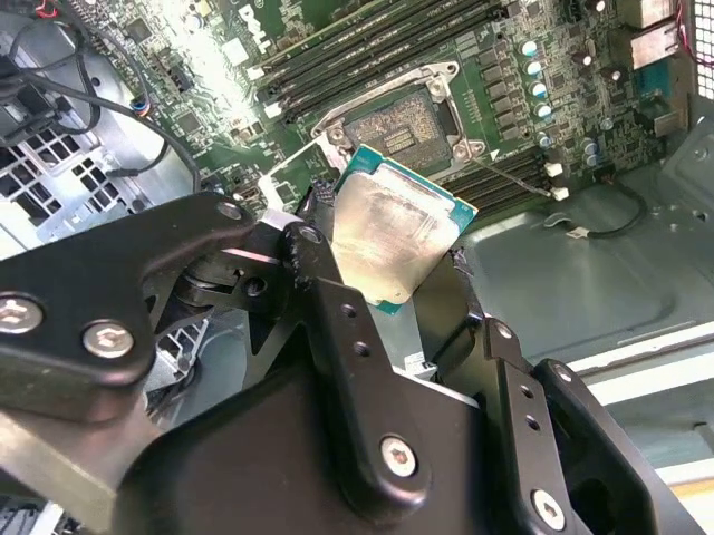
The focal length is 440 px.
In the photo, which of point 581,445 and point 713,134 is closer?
point 581,445

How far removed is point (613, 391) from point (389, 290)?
141 millimetres

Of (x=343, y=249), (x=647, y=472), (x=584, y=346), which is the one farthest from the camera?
(x=584, y=346)

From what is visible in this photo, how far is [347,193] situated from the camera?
0.450ft

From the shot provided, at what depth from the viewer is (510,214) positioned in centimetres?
32.9

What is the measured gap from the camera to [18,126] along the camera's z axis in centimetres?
26.7

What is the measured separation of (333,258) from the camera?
0.11m

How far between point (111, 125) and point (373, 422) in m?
0.33

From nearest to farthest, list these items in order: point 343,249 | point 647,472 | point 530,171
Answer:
point 647,472
point 343,249
point 530,171

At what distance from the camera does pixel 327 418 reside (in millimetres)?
69

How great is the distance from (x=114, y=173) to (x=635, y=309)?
0.35 m

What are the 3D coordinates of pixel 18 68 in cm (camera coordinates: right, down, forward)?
(-18.1, -10.6, 23.6)

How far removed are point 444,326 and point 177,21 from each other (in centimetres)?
24.5

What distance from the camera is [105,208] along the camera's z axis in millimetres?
313

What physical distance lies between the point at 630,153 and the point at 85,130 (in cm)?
36.5

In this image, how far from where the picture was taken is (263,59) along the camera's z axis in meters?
0.27

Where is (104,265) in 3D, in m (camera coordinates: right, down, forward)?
(-0.041, 0.000, 0.071)

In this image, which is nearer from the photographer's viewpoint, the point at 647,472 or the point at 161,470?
the point at 161,470

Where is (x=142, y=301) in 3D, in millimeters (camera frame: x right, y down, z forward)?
(-33, 6, 69)

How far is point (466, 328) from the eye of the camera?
4.86 inches

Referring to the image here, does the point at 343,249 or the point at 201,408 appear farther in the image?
the point at 201,408

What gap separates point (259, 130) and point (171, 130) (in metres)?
0.06

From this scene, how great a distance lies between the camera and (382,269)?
152mm
